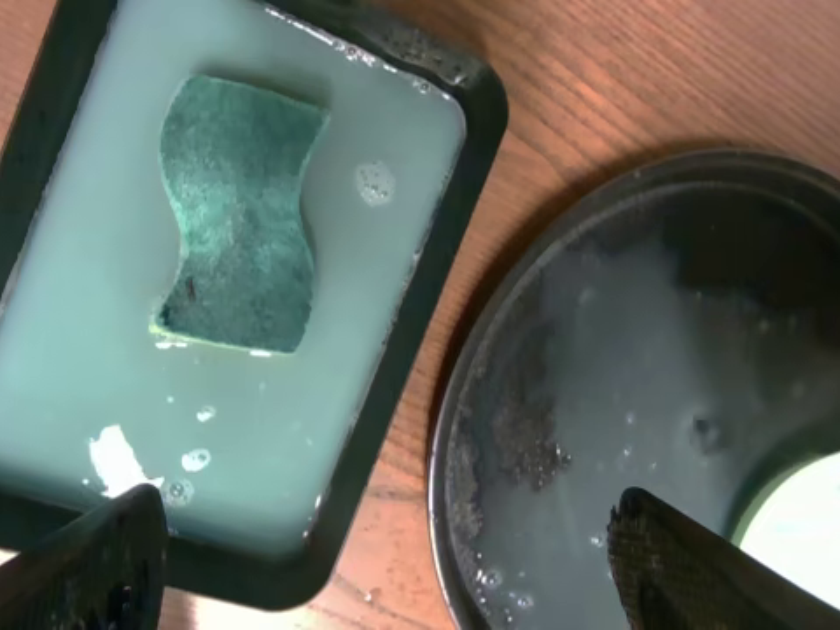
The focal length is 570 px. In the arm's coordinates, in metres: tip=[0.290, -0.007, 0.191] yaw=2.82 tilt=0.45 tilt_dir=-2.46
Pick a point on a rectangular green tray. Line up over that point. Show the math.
Rectangular green tray: at (55, 352)
Spot straight below the gripper: (288, 351)
Offset right in the picture: about -0.106 m
Offset up in the picture: about 0.002 m
Picture right, in the arm's axes = (cos(yaw), sin(yaw)) = (cos(2.82), sin(2.82)) = (-0.949, 0.316)
Picture up, in the arm's axes = (-sin(yaw), cos(yaw)) = (-0.316, -0.949)
Move = offset right * picture right + offset up * picture up = -0.106 * (-0.949, 0.316) + 0.002 * (-0.316, -0.949) = (0.100, -0.035) m
New position = tip + move = (0.290, -0.007) + (0.100, -0.035) = (0.390, -0.042) m
Length of the move = sqrt(0.100^2 + (-0.035)^2) = 0.106 m
Already lined up (within 0.02 m)? 0.106 >= 0.02, so no
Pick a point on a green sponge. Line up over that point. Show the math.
Green sponge: at (242, 216)
Spot straight below the gripper: (288, 351)
Offset right in the picture: about -0.022 m
Offset up in the picture: about 0.063 m
Picture right, in the arm's axes = (cos(yaw), sin(yaw)) = (cos(2.82), sin(2.82)) = (-0.949, 0.316)
Picture up, in the arm's axes = (-sin(yaw), cos(yaw)) = (-0.316, -0.949)
Move = offset right * picture right + offset up * picture up = -0.022 * (-0.949, 0.316) + 0.063 * (-0.316, -0.949) = (0.001, -0.067) m
New position = tip + move = (0.290, -0.007) + (0.001, -0.067) = (0.291, -0.074) m
Length of the move = sqrt(0.001^2 + (-0.067)^2) = 0.067 m
Already lined up (within 0.02 m)? 0.067 >= 0.02, so no
